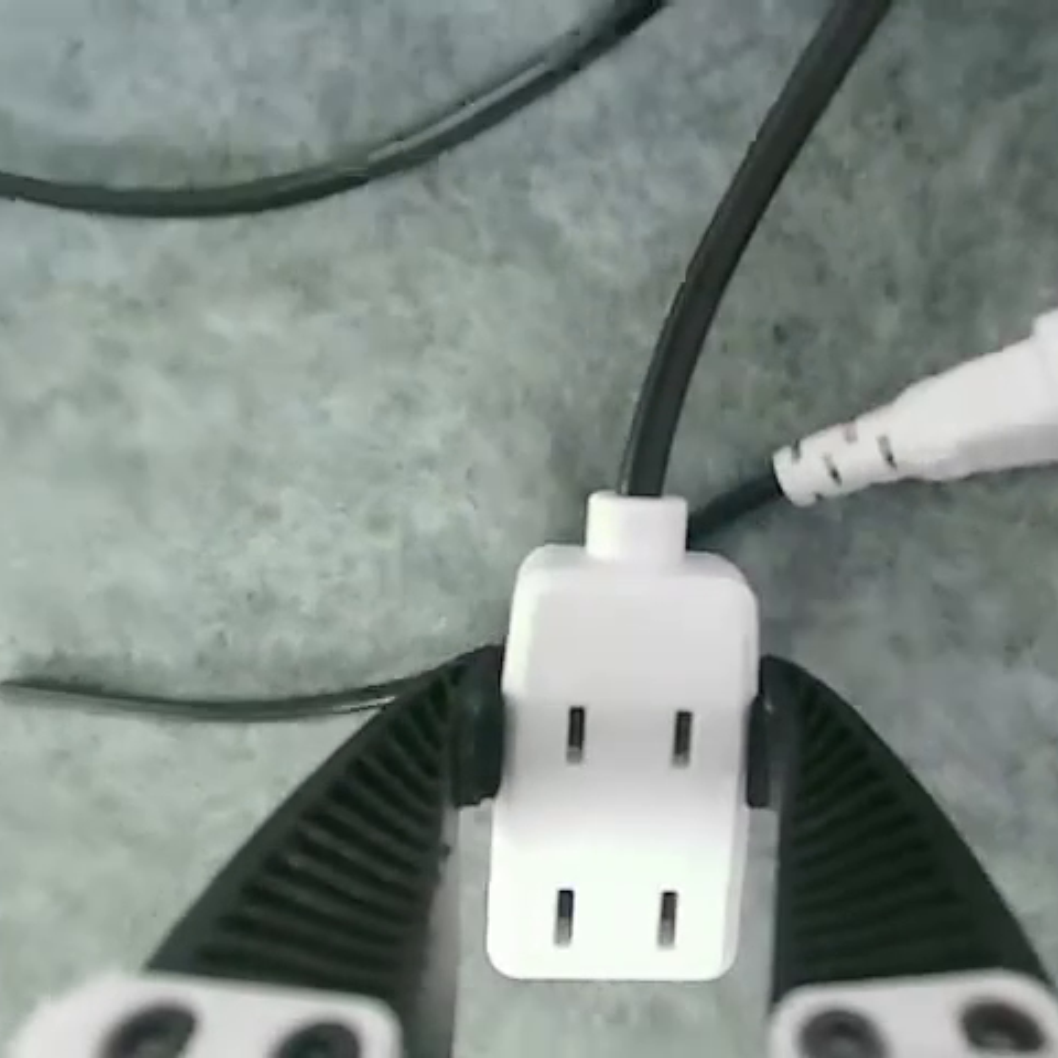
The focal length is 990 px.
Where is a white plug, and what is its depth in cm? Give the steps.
Pixel: (618, 849)
Edges: (610, 979), (639, 499)
Apparent span = sqrt((639 - 610)^2 + (979 - 499)^2) = 481 px
Real span: about 5.9 cm
Distance = focal length * real span / apparent span = 990 * 5.9 / 481 = 12.1 cm
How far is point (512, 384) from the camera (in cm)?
13.9
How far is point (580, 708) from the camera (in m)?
0.118
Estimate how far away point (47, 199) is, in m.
0.139
